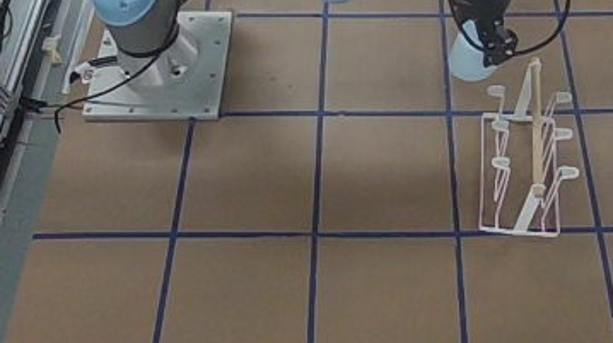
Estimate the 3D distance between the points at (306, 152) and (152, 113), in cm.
30.2
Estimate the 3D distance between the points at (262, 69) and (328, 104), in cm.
16.1
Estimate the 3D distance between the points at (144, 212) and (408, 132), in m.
0.485
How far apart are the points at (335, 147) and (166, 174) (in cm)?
30.4
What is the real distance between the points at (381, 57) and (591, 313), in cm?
60.7
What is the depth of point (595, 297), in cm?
100.6
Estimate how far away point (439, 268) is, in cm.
103.2
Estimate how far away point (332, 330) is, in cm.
98.4
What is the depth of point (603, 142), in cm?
114.8
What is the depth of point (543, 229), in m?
1.061
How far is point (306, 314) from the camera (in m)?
0.996
